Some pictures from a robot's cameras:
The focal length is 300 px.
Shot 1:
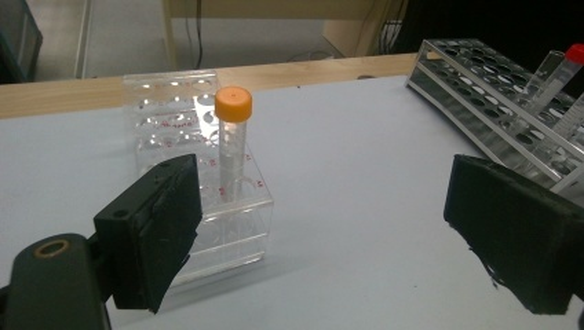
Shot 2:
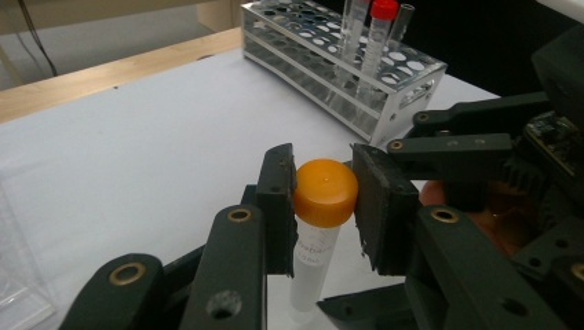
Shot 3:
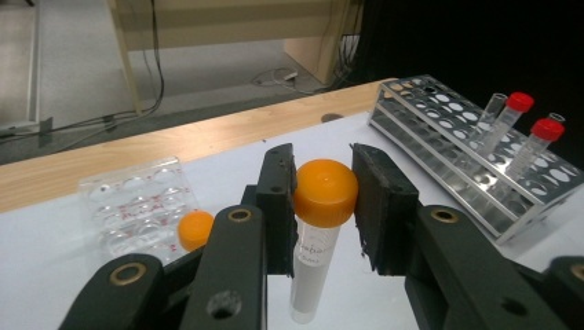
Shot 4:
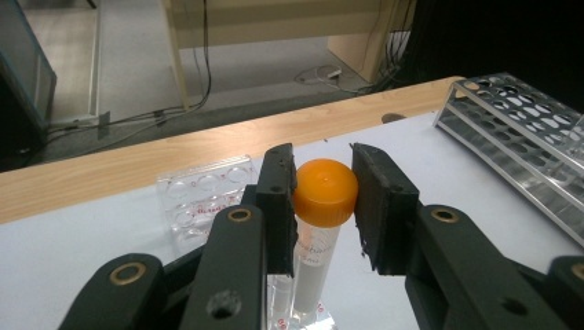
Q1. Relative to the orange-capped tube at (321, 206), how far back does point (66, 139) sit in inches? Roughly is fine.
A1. 49 in

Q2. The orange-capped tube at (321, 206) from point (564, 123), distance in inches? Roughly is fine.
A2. 15 in

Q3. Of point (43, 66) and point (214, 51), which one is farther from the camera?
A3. Point (214, 51)

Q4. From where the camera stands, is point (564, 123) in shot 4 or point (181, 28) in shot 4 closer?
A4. Point (564, 123) in shot 4

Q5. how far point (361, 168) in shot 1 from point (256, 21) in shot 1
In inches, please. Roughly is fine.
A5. 91 in

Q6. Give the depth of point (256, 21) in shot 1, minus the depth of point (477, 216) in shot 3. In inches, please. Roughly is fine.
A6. 77 in

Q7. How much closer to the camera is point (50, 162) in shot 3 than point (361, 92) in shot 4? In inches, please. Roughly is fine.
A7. 57 in

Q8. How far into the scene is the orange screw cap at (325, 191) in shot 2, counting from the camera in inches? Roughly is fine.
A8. 4 in

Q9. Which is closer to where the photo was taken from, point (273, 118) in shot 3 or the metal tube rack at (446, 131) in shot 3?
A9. The metal tube rack at (446, 131) in shot 3

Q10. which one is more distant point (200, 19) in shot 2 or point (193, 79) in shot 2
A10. Point (200, 19) in shot 2

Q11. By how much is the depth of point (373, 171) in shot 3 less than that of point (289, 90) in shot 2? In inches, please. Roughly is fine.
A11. 12 in

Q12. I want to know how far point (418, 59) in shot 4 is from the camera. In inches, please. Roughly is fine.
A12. 55 in

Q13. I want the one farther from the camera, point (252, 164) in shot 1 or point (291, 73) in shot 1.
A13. Point (291, 73) in shot 1

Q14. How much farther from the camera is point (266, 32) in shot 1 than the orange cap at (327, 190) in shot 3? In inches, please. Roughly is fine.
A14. 82 in

